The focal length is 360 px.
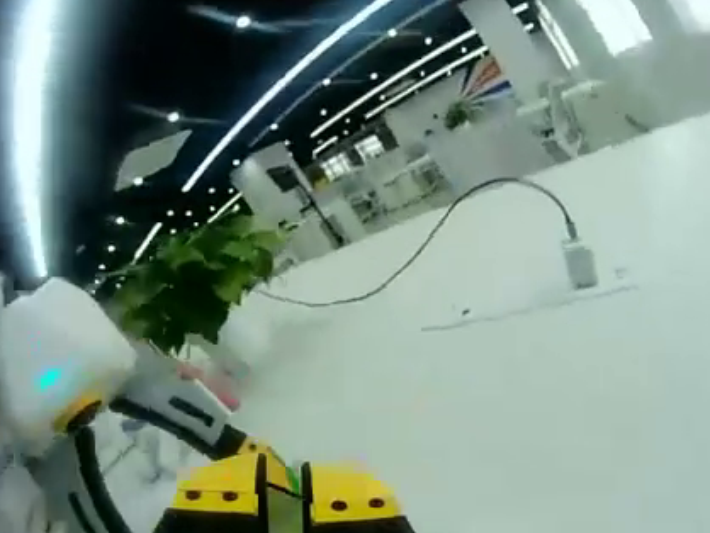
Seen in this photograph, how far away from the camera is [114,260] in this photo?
4.699 m

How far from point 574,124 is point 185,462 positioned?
2.778 metres

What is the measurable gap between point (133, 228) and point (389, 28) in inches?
188.28

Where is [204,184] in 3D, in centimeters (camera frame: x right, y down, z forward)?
(-232.4, -133.4, 520.4)

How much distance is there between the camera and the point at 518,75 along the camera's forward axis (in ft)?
12.834

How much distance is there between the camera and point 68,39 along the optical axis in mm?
1525

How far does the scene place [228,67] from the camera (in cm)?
325.5

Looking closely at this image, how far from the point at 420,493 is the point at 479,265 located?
38.1cm

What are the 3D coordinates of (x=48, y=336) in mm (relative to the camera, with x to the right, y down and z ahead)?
(-101, 22, 86)

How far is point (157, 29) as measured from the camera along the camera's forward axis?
6.926ft

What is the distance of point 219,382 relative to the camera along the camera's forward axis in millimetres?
702

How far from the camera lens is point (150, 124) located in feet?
10.772

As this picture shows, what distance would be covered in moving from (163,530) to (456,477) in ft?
0.750

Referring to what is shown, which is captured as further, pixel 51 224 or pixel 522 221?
pixel 51 224

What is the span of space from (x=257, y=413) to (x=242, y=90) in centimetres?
430.3

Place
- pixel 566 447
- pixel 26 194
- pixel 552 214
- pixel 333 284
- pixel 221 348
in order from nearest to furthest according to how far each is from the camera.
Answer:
pixel 566 447, pixel 552 214, pixel 221 348, pixel 333 284, pixel 26 194

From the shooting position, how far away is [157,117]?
327.7 centimetres

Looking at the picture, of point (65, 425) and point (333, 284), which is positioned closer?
point (65, 425)

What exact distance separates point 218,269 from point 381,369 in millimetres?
336

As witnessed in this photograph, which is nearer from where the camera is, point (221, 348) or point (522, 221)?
point (522, 221)

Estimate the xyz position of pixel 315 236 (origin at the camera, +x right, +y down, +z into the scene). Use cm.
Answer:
(-48.2, -36.4, 437.1)

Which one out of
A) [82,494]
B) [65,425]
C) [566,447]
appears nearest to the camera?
[65,425]

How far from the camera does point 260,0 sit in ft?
8.310
